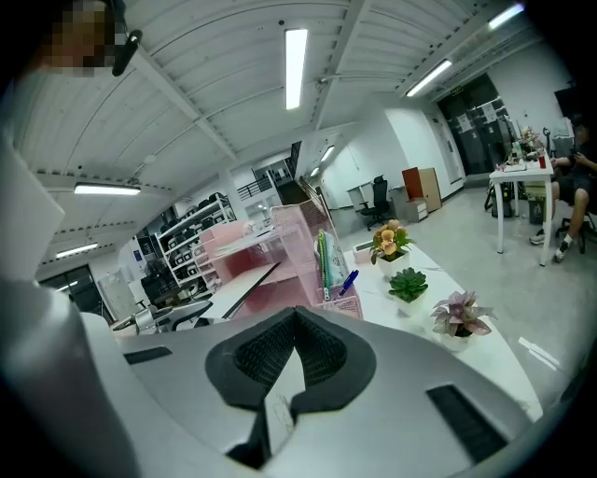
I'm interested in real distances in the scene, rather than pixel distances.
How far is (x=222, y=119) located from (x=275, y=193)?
3265 millimetres

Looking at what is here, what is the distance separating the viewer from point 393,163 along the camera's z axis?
8.810 ft

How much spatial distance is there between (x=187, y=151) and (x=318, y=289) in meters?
3.256

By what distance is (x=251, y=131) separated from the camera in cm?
240.4

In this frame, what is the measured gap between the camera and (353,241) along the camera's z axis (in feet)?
9.356

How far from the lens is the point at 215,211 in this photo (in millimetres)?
2995

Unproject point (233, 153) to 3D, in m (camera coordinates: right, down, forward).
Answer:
(-1.438, -1.867, 2.724)

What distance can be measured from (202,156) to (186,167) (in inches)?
19.19

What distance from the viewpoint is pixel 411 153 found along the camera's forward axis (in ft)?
7.445

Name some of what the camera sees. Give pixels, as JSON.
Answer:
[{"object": "organizer", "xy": [280, 266]}]

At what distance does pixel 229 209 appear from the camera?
309.0 centimetres

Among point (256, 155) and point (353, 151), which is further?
point (353, 151)

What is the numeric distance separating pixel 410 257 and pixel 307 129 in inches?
145.61

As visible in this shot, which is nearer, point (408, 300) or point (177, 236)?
point (408, 300)

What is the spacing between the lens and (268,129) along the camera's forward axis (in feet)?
8.408

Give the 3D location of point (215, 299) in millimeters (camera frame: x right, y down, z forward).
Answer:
(-180, 135, 266)

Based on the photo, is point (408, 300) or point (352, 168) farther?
point (352, 168)

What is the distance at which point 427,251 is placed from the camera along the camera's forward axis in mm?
1428
